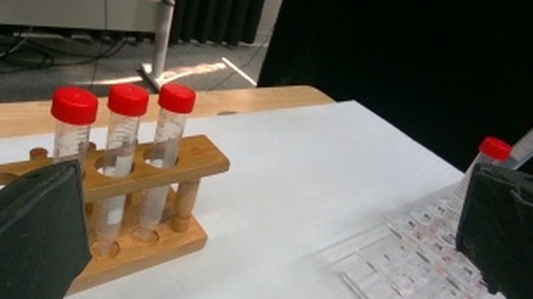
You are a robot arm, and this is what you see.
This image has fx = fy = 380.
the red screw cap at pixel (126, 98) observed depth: 19.7 cm
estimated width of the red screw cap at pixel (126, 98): 2.0 cm
